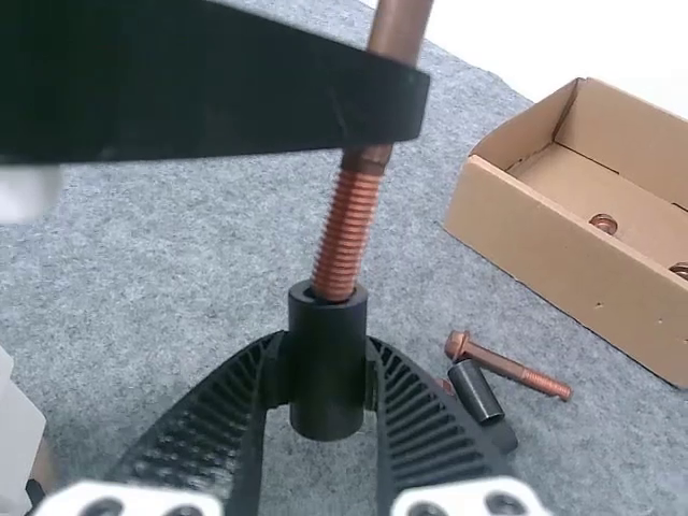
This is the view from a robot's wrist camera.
Q1. Which has more distance from the camera: the cardboard box located at (559, 259) or the black sleeve located at (326, 361)?
A1. The cardboard box sits farther back.

Q2. Where along the depth axis is the loose bolt located at (506, 368), counting from the camera?
A2. The camera is 11.1 in from the loose bolt located at (506, 368).

Q3. please estimate depth for pixel (73, 28)
A3. About 1.9 in.

